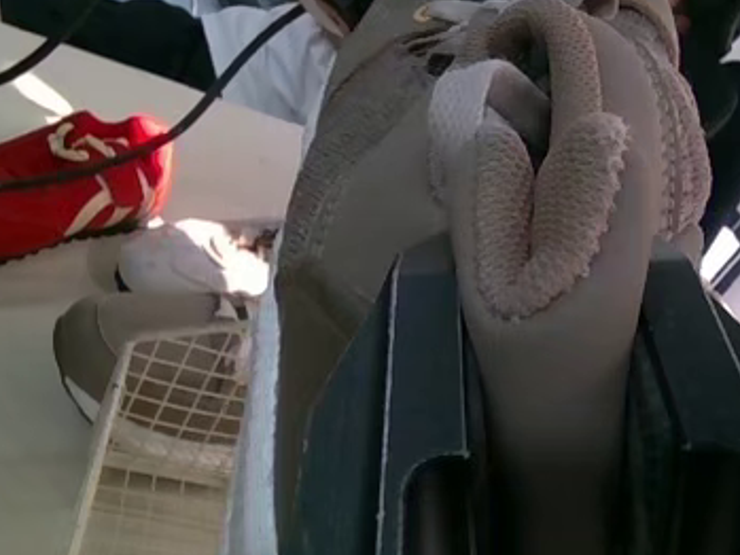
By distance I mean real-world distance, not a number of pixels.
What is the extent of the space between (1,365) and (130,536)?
4.62 inches

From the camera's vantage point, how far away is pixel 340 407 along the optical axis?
0.211 ft

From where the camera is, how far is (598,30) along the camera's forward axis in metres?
0.089

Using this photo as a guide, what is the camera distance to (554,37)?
88 millimetres

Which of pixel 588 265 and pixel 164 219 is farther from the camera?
pixel 164 219

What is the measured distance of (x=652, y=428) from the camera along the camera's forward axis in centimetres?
6.2

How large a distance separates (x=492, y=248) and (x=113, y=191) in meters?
0.481

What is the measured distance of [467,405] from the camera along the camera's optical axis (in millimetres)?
62

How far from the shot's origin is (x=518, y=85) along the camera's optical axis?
88 millimetres

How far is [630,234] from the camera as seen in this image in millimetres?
69

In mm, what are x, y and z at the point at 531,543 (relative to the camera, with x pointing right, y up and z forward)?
(14, -23, 71)

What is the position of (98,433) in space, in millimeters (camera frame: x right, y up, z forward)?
(-103, -59, 332)

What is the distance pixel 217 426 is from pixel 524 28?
0.353 m

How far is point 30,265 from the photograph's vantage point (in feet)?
1.685

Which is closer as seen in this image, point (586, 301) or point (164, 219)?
point (586, 301)

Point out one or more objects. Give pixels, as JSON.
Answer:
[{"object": "person", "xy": [726, 5]}]

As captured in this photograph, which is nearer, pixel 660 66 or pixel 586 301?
pixel 586 301
